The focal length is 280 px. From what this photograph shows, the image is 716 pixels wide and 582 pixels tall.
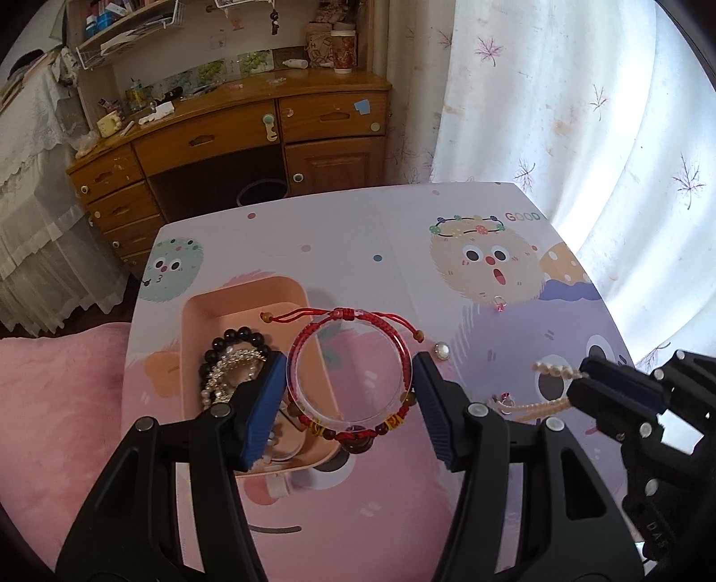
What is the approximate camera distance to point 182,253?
0.344 meters

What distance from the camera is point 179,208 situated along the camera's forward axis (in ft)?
3.089

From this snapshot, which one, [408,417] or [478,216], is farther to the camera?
[478,216]

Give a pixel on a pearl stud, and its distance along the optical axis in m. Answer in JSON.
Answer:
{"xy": [442, 350], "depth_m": 0.256}

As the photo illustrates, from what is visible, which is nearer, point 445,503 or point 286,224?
point 445,503

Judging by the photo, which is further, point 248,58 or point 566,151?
point 248,58

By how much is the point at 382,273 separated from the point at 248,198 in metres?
1.008

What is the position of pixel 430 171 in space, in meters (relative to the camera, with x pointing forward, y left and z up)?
(0.657, -0.205, 0.283)

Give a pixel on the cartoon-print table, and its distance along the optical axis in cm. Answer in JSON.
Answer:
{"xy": [358, 233], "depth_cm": 36.3}

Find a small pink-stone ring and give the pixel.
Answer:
(499, 305)

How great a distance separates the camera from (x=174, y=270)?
32.5cm

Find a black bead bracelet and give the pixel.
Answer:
(237, 338)

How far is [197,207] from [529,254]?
116.6 cm

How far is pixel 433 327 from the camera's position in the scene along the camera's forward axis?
0.279 m

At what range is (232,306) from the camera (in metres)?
0.277

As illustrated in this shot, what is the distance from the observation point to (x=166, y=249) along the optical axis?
1.147ft

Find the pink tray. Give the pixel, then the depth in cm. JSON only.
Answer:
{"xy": [202, 309], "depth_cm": 26.0}

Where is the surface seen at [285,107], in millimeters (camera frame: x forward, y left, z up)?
(677, 195, 507)

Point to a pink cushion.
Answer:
[58,403]

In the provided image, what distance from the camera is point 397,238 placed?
1.176ft

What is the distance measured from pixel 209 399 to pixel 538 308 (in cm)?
38.5

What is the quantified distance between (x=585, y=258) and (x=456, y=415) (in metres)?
0.436

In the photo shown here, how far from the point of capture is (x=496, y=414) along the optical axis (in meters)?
0.070
